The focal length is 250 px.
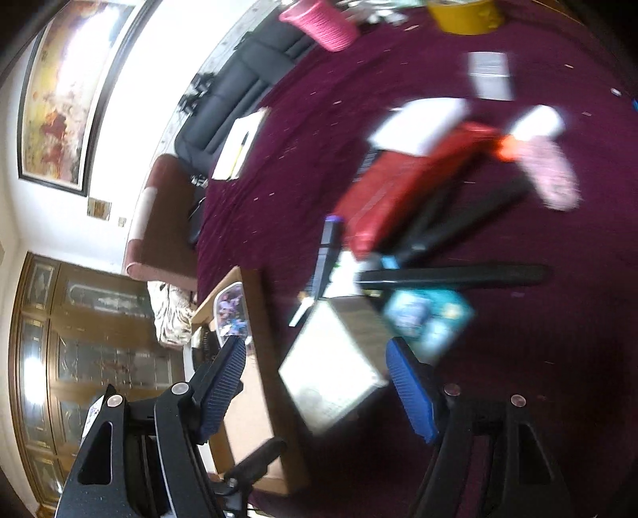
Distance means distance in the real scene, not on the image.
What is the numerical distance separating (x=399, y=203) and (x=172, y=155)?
1.97 metres

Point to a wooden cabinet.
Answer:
(80, 359)

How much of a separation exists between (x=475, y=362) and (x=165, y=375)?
3327 mm

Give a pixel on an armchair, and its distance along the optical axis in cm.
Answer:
(160, 223), 127.0 cm

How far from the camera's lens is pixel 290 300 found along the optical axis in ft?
0.93

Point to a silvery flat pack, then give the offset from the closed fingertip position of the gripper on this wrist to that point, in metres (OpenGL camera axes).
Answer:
[331,367], offset (0.009, -0.028, -0.034)

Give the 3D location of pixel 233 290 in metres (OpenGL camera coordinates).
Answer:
(-0.115, -0.021, -0.324)

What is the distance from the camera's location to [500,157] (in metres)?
0.14

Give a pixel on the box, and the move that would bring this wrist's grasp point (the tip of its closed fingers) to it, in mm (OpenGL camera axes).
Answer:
(261, 351), offset (-66, -54, -148)

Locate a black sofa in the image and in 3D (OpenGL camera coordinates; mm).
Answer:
[243,84], at (-401, 1053, -1004)

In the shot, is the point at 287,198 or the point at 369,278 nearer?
the point at 369,278

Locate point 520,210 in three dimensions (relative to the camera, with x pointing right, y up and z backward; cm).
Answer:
(15.0, 4.7, -12.9)

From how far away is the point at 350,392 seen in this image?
0.15m

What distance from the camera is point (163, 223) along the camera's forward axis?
1.29 meters

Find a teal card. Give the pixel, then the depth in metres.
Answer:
[429, 319], 0.157 metres

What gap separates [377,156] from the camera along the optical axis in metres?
0.20

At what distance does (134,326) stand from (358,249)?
332.9 centimetres

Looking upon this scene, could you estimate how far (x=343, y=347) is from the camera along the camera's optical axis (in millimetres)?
159

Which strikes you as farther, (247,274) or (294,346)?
(247,274)

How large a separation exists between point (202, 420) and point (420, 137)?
0.22 m

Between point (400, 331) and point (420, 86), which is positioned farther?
point (420, 86)

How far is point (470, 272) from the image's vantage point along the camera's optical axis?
0.14 m

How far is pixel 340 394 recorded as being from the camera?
0.15 m
